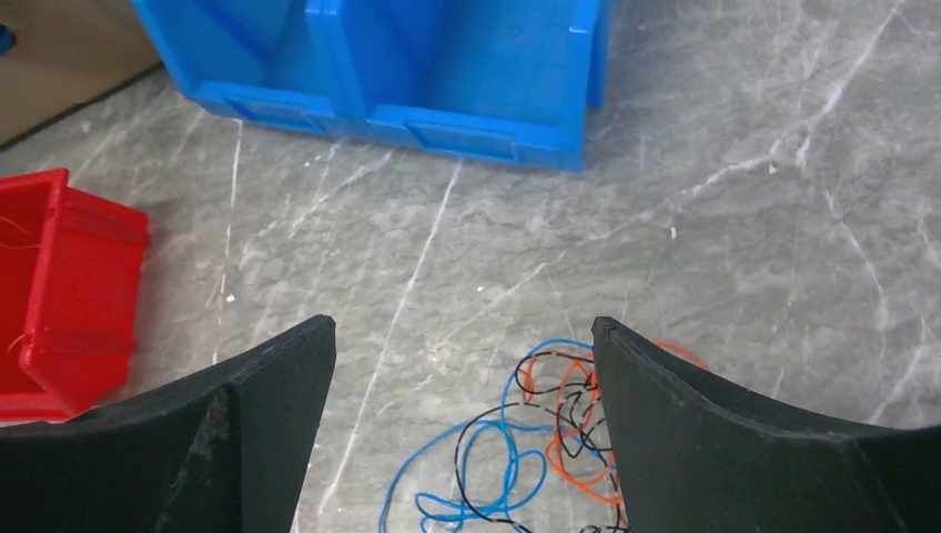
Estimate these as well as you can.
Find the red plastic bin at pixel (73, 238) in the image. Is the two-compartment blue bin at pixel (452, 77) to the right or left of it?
right
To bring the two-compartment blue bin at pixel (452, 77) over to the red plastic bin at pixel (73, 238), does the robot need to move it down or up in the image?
down
